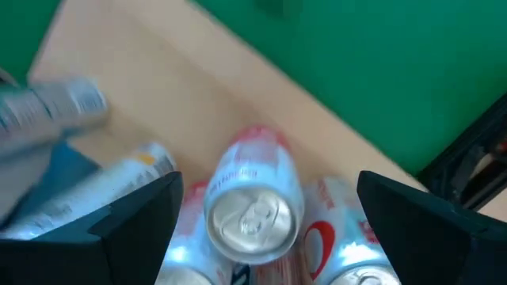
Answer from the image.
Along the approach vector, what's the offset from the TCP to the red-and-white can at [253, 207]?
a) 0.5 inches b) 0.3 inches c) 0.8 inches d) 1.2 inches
d)
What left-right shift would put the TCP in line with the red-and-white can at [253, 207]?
0.4 inches to the left.
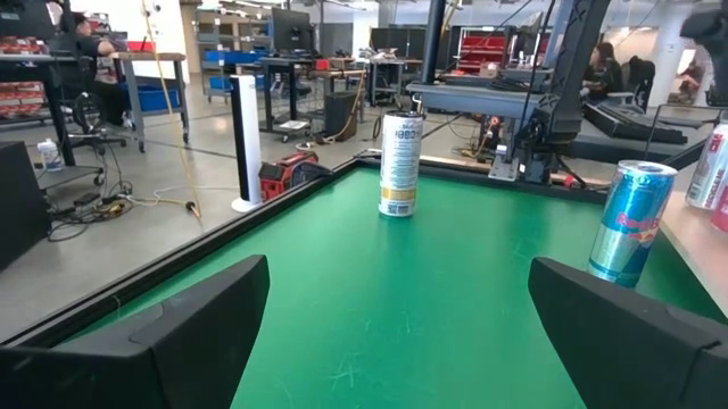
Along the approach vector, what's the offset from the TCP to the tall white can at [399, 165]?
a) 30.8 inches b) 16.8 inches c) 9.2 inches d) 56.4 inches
b)
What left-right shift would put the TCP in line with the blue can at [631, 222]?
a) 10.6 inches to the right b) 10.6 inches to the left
a)
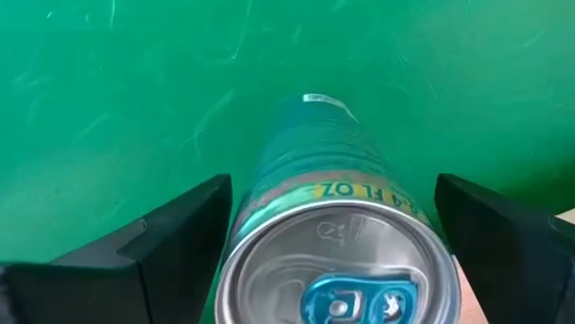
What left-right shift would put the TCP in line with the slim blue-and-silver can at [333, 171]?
0.2 inches to the left.
